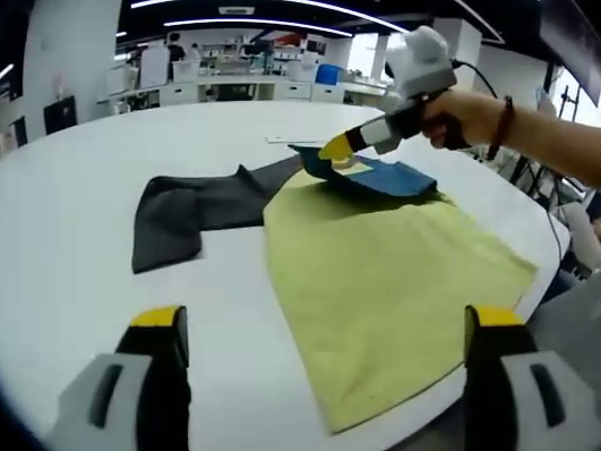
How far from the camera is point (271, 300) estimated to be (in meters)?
0.215

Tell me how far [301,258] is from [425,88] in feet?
0.742

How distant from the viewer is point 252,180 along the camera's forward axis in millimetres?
367

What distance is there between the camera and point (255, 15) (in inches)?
173.97

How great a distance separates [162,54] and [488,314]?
260.4 centimetres

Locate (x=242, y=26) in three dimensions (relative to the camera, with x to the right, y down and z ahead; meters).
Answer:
(-1.731, -5.262, 4.663)

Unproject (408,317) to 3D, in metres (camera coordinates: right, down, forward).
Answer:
(0.102, 0.092, 0.203)

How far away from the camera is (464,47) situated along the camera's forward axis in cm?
264.5

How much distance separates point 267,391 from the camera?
0.147 m

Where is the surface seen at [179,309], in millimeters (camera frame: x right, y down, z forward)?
(-57, 40, 96)

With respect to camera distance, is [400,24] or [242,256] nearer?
[242,256]

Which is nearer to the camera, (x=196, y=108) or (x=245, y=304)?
(x=245, y=304)

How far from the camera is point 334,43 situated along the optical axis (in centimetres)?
551.7

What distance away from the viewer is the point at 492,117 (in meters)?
0.167

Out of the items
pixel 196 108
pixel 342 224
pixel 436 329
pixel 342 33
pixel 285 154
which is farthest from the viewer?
pixel 342 33

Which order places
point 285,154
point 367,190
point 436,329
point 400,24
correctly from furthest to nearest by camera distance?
point 400,24, point 285,154, point 367,190, point 436,329

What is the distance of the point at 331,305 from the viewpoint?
21.4cm

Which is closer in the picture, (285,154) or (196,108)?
(285,154)

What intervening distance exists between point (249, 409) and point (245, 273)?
0.444ft

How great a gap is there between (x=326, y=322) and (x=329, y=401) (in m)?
0.073

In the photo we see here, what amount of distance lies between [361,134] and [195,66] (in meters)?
2.417

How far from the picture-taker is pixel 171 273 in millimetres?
223

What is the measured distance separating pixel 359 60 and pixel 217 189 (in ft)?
23.071
